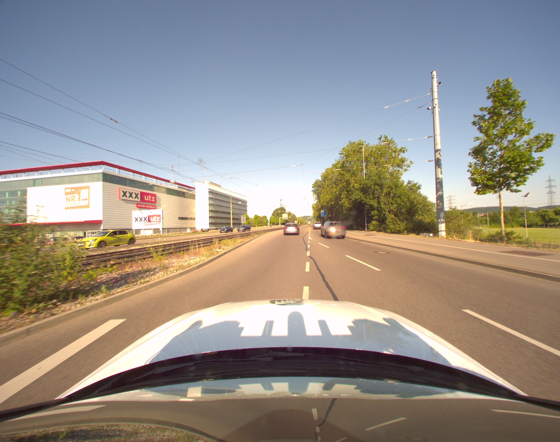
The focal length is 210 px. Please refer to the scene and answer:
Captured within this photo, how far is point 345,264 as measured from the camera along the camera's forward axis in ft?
24.8

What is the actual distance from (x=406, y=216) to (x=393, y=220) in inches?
56.3

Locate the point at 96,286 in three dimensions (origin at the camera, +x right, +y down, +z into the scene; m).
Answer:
(-4.26, 1.49, 4.75)

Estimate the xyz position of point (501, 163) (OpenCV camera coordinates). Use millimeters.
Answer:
(11141, -2822, 10706)

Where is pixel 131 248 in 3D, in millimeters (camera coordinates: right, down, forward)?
(-12269, 2281, 16895)

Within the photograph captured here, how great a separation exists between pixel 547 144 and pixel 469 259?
354 inches

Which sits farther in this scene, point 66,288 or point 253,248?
point 253,248

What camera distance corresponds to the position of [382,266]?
7021 mm

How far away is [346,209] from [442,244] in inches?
879

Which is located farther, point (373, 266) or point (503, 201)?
point (503, 201)

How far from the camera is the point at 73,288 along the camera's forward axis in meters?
4.02

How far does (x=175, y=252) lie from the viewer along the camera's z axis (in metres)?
12.9

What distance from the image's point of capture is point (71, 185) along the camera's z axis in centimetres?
7798

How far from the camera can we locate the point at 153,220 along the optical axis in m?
47.1

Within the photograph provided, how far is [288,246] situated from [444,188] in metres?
12.3

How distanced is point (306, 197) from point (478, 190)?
134 ft

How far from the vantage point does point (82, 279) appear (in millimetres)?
4191

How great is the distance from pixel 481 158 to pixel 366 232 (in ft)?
48.2

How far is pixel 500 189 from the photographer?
37.5 ft

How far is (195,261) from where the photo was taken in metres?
8.07

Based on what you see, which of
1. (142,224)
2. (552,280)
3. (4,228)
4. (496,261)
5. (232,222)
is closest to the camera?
(4,228)

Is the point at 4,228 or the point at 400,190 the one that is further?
the point at 400,190

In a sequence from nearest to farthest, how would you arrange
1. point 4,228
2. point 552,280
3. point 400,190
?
point 4,228 < point 552,280 < point 400,190
